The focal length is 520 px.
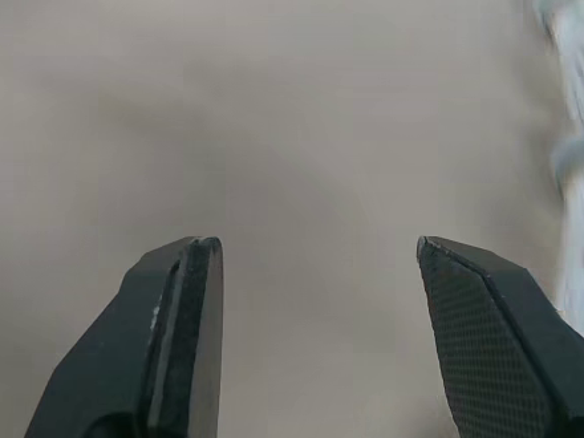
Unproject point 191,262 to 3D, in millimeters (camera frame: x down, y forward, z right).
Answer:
(7, 79, -15)

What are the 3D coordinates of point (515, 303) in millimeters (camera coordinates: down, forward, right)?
(11, 72, 30)

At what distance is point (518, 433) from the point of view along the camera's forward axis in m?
0.067

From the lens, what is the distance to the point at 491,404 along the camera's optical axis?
0.074 m

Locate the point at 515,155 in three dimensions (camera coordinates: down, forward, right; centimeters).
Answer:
(-2.5, 20.9, 8.8)

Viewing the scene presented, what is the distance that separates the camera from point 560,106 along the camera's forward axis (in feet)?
0.742

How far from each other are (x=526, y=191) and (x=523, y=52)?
0.083 m

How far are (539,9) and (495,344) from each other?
0.244 meters

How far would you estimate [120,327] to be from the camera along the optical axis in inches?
2.60

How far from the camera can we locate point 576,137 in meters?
0.217

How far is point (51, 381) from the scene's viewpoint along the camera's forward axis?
61mm

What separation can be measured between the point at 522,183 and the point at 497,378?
0.146 m

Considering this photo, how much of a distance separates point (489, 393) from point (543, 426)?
1.3cm

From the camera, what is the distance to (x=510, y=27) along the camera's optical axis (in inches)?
9.94

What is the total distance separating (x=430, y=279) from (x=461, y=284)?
0.016 metres

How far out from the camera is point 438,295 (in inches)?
3.80

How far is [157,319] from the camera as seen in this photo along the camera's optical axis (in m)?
0.067
